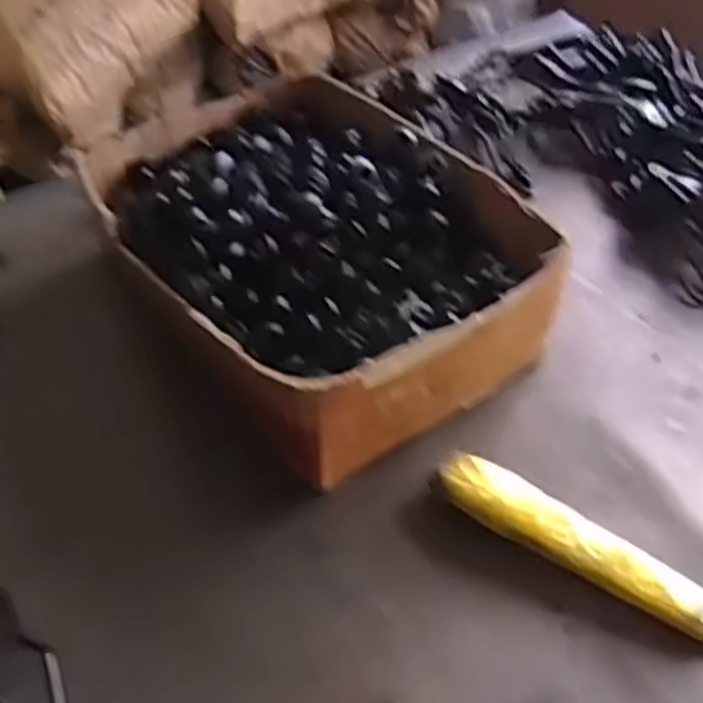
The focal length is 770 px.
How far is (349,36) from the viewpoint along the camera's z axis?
219.0 cm

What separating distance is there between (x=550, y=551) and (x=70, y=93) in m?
1.54

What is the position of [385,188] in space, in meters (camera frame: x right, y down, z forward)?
(0.033, -0.157, 0.752)

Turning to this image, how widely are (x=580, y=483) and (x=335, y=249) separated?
30.2cm

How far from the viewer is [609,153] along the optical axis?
3.219ft

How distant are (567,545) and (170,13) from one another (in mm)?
1688

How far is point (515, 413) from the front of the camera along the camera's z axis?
0.70m

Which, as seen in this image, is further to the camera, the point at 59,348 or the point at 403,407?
the point at 59,348

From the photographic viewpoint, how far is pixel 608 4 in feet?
6.87

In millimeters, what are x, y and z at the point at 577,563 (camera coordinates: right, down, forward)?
(175, 164, 584)

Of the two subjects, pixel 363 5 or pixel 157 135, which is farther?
pixel 363 5

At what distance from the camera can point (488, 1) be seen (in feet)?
7.27

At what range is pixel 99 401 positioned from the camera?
733 mm

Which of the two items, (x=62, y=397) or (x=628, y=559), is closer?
(x=628, y=559)

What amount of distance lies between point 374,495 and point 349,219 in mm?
255

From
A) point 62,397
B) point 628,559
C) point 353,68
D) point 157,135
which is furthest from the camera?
point 353,68

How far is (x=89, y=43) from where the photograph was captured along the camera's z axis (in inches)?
68.29

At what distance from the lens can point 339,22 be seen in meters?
2.15

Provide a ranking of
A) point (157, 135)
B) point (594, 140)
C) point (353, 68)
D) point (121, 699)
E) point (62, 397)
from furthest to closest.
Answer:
point (353, 68) > point (594, 140) > point (157, 135) > point (62, 397) > point (121, 699)

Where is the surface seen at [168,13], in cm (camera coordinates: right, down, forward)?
(-43.0, -79.0, 184.8)

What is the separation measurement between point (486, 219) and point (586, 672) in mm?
420

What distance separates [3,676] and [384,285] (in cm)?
43.2

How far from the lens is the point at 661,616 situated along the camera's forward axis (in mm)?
563
